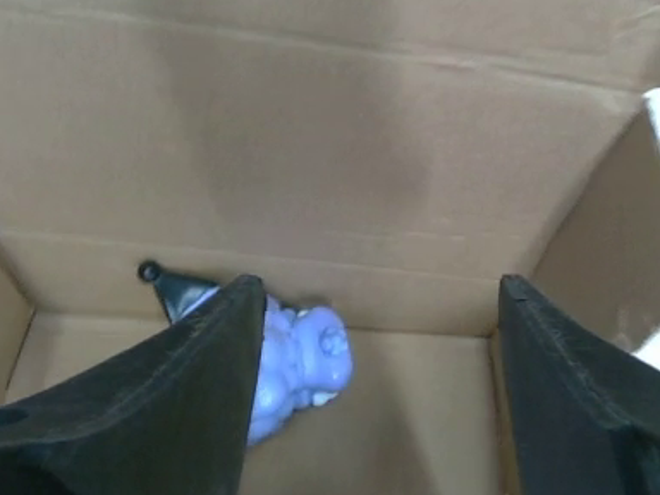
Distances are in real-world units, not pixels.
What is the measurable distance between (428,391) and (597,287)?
11.4 cm

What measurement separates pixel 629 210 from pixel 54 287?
195 mm

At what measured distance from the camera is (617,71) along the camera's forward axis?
15.2cm

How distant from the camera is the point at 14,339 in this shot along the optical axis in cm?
25.7

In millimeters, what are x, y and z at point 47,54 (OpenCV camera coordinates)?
(-65, -45, 160)

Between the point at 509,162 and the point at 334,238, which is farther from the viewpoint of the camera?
the point at 334,238

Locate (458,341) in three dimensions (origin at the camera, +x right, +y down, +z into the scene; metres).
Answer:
(0.054, 0.039, 0.284)

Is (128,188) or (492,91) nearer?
(492,91)

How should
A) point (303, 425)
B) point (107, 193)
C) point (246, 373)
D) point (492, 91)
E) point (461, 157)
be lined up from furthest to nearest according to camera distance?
point (303, 425) → point (107, 193) → point (461, 157) → point (492, 91) → point (246, 373)

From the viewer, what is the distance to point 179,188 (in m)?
0.200

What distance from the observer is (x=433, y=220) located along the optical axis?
0.208 metres

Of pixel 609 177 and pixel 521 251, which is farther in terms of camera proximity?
pixel 521 251

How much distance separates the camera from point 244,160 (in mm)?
188

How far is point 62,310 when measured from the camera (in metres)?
0.264

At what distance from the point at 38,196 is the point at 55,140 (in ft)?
0.092

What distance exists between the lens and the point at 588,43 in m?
0.145

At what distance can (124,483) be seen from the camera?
81 mm

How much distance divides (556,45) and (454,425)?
7.27 inches

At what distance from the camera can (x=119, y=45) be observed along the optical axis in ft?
0.513

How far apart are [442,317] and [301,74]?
0.448ft

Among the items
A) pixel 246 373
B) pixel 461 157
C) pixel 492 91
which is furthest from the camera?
pixel 461 157

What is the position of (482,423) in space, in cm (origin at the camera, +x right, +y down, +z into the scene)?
(6.5, 7.5, 28.8)

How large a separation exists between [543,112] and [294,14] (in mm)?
67
